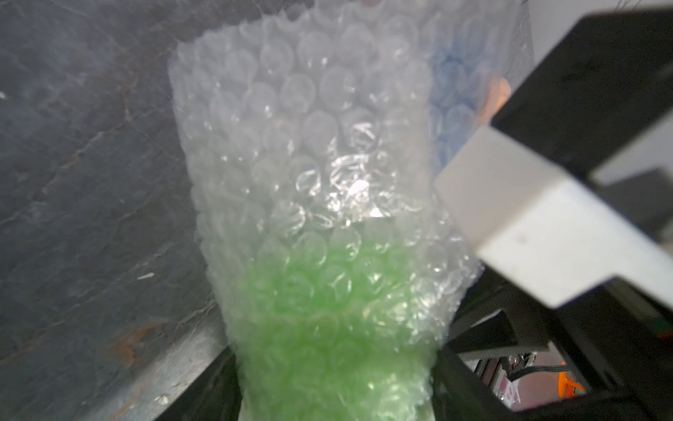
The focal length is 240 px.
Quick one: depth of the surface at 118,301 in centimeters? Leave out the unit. 9.3
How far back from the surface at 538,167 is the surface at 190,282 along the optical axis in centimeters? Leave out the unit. 5.2
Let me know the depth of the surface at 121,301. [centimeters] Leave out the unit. 9.4
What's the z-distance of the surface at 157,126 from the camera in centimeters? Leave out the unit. 10.0
